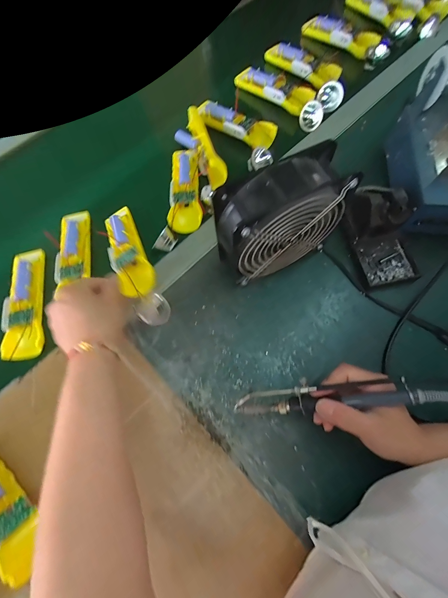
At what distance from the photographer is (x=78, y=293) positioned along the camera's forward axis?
27.1 centimetres

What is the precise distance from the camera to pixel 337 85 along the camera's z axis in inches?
16.55

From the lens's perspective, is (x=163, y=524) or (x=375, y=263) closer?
(x=163, y=524)

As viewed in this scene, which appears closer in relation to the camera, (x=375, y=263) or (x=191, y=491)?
(x=191, y=491)

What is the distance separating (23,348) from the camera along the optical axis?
0.343 meters

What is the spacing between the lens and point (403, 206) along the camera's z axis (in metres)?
0.330

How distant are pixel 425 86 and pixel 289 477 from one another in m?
0.472

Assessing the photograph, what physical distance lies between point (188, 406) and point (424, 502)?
0.235 m

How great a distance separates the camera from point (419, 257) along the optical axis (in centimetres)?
36.1

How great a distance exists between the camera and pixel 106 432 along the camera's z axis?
21.7 centimetres

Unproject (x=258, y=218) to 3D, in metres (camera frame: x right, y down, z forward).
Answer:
(0.032, -0.074, 0.249)

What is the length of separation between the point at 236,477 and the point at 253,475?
2.0 centimetres

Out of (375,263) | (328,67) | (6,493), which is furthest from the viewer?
(328,67)

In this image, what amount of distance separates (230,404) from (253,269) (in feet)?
0.560

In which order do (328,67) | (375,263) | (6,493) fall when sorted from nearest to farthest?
(6,493), (375,263), (328,67)

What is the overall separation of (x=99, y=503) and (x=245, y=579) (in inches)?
7.30

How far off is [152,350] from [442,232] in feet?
1.364

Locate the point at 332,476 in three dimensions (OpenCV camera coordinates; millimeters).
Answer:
(120, 196, 298)

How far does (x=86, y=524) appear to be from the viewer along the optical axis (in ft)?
0.582

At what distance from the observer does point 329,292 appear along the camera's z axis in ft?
1.237

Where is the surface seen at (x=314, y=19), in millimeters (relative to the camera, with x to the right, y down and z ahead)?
(155, -480, 463)

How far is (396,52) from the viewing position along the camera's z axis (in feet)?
1.492

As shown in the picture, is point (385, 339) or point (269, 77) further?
point (269, 77)
